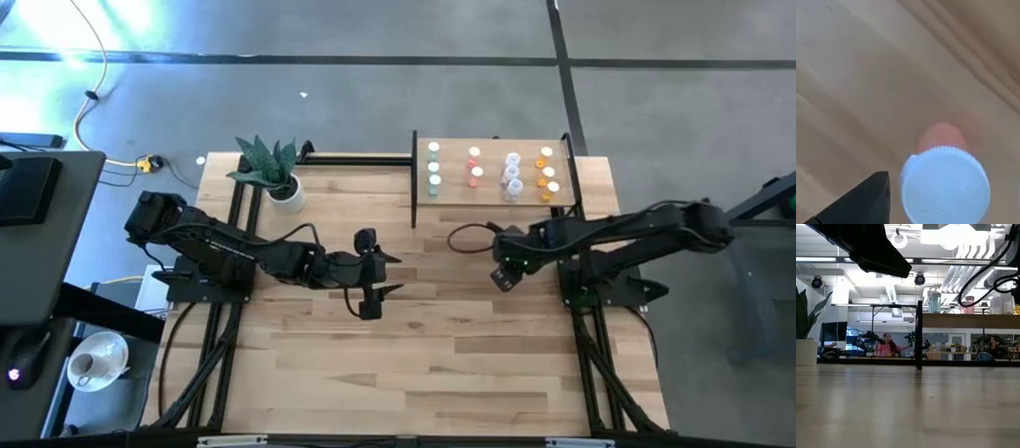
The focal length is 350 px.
Operator: How far away does the spot at pixel [912, 161] sit from the point where this was shot (cm)? Just the number.
Robot: 10.4
Operator: How far away does the pink medicine bottle at [943, 187] sit from the point where this was shot (cm)? Just the number.
Robot: 10.1
Operator: How far away does the spot at pixel [931, 219] sit from the point where this was shot (cm)? Just the number.
Robot: 10.3
Operator: How far away does the spot at pixel [903, 136] sit from the point where this was shot (cm)? Just the number.
Robot: 16.4
Operator: How far away does the spot at pixel [867, 29] sit from the point where this was shot (cm)? Just the number.
Robot: 15.8
